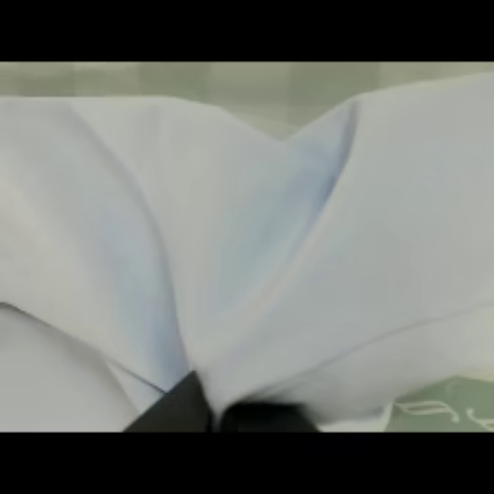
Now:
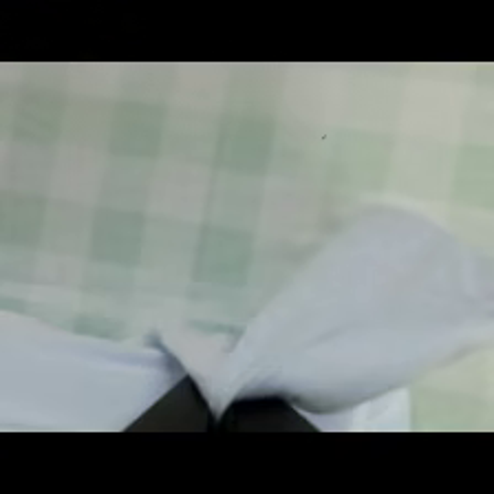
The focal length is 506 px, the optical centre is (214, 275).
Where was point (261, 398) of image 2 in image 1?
on the gripper
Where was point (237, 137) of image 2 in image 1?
out of view
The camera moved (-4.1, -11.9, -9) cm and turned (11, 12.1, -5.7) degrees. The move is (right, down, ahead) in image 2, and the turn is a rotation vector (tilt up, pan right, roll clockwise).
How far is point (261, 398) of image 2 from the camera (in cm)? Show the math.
Same point in image 1: it moves with the camera, so can't triangulate
Depth by eye: about 15.3 cm
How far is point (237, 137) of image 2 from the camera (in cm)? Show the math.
Same point in image 1: out of view, so can't triangulate
Depth by eye: about 28.8 cm
